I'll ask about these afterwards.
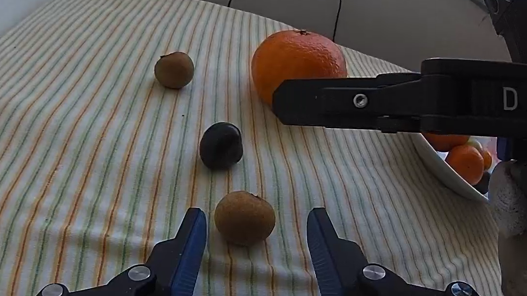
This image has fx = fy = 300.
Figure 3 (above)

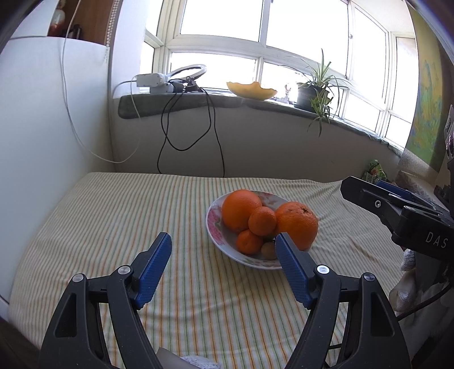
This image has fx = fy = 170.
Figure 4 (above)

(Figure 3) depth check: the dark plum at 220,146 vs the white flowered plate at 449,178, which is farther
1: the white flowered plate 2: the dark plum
1
